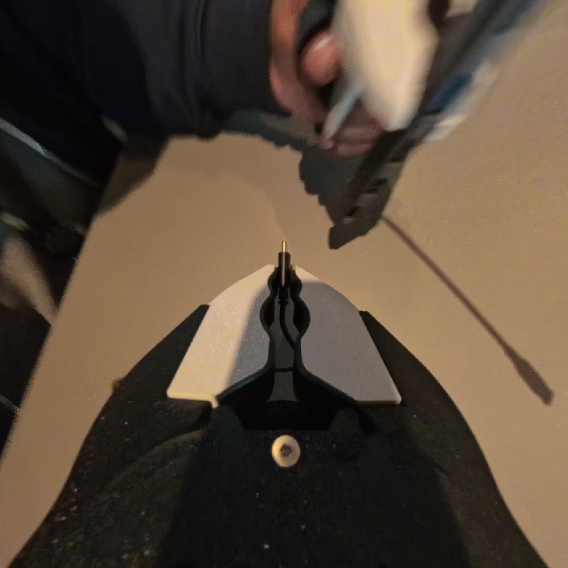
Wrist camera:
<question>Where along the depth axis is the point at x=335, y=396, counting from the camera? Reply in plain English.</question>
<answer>The range from the camera to the point at x=335, y=396 is 6.5 cm.</answer>
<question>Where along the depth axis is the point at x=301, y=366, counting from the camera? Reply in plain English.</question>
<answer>The range from the camera to the point at x=301, y=366 is 7.3 cm.</answer>
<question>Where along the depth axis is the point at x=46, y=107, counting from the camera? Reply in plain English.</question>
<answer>The range from the camera to the point at x=46, y=107 is 22.1 cm.</answer>
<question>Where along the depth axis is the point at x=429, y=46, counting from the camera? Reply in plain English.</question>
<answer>The range from the camera to the point at x=429, y=46 is 7.8 cm.</answer>
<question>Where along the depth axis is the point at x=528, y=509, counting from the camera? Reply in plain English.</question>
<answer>The range from the camera to the point at x=528, y=509 is 13.8 cm.</answer>
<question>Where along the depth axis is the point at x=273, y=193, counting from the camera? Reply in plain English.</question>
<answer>The range from the camera to the point at x=273, y=193 is 23.6 cm.</answer>
